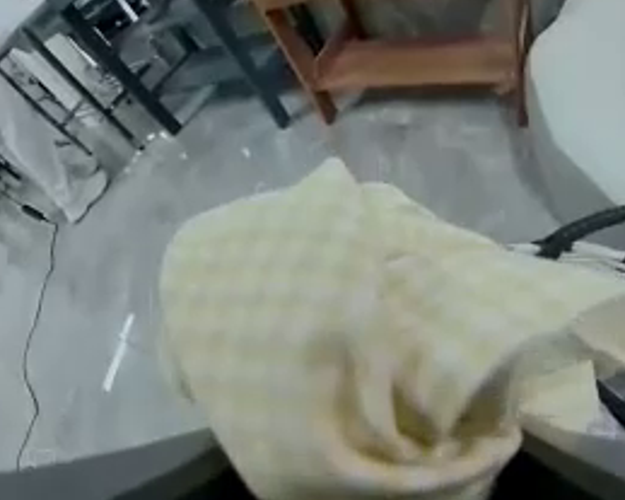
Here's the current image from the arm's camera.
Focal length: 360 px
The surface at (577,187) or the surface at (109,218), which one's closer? the surface at (577,187)
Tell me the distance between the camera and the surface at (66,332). 1.34 m
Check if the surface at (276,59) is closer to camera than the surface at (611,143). no
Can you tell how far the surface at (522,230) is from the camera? 0.69 m
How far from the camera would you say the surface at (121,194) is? 1.63 m
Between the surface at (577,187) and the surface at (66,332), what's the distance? 1.71 m
